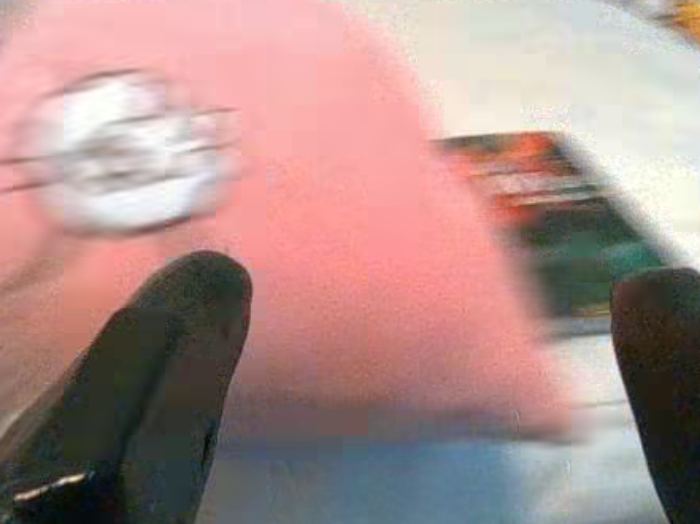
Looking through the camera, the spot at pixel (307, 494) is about 30.5 cm away.
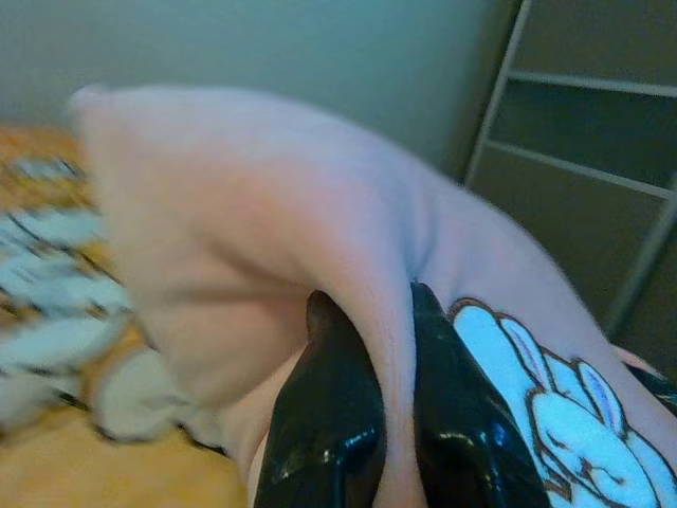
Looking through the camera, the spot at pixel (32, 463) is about 32.3 cm away.
